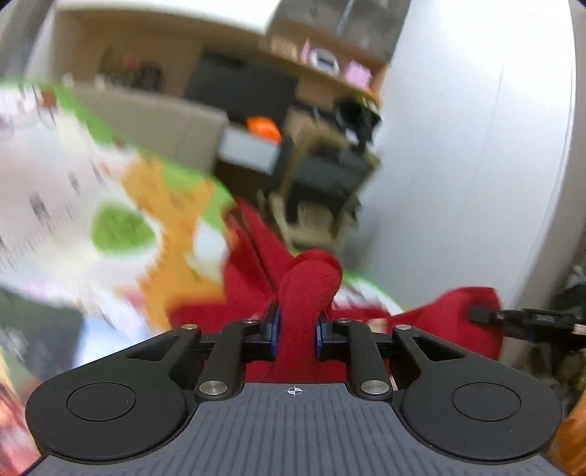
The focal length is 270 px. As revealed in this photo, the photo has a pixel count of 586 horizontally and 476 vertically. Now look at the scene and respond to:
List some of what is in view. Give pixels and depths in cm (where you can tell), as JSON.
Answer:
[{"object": "cartoon play mat", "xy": [55, 205]}, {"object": "red fleece garment", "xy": [311, 282]}, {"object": "white wall", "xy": [476, 147], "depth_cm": 89.4}]

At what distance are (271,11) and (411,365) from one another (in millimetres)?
1672

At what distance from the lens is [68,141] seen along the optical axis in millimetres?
377

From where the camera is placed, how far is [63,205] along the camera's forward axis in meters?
0.329

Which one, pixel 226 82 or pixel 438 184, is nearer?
pixel 438 184

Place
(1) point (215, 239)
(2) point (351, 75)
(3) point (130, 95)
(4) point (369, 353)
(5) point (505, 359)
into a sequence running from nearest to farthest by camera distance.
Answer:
(4) point (369, 353) → (1) point (215, 239) → (5) point (505, 359) → (3) point (130, 95) → (2) point (351, 75)

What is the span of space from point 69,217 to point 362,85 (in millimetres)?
1941

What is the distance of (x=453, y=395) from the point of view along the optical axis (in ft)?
0.167

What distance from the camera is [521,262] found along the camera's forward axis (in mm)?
656

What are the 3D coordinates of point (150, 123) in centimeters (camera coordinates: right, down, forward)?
(-71.2, -58.4, 113.3)

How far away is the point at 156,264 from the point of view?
0.414 meters

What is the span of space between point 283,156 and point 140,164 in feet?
1.866

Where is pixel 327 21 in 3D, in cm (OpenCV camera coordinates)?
(24.2, -156.5, 147.1)

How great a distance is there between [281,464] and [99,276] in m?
0.392

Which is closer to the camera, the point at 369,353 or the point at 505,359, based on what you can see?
the point at 369,353

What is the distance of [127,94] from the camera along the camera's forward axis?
41.53 inches

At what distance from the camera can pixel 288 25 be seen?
147.4 centimetres

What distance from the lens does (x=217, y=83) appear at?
1.495 metres
